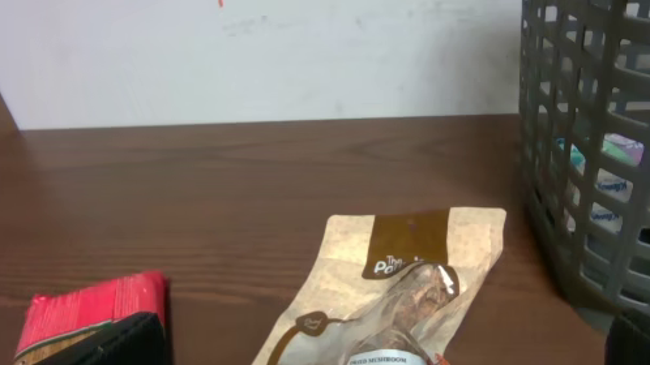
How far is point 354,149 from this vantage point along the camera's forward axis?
21.29 inches

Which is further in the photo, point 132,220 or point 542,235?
point 132,220

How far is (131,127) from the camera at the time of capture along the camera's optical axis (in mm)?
678

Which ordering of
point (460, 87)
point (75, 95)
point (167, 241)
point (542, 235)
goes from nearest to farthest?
point (542, 235), point (167, 241), point (460, 87), point (75, 95)

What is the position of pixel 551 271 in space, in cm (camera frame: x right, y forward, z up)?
(18.3, 32.4, -7.2)

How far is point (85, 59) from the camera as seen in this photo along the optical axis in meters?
0.631

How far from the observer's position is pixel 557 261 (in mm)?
296

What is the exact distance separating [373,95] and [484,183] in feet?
0.747

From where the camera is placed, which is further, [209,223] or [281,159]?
[281,159]

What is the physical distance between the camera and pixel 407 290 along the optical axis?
264mm

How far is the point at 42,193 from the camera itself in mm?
520

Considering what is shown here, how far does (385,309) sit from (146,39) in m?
0.519

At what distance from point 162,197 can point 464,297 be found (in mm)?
350

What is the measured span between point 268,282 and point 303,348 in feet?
0.270

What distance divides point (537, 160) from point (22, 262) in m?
0.463

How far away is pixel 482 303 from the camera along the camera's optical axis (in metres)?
0.307

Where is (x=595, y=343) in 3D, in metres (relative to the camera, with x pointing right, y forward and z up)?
(0.054, 0.078, -0.032)

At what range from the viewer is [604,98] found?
195 mm

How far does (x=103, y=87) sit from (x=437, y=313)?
0.596 m

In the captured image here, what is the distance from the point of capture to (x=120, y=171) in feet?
1.807

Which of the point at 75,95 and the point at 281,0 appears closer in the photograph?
the point at 281,0

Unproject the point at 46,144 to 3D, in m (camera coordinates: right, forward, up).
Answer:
(-0.398, 0.646, 0.055)

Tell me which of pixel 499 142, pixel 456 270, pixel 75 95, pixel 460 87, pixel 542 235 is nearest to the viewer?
pixel 456 270
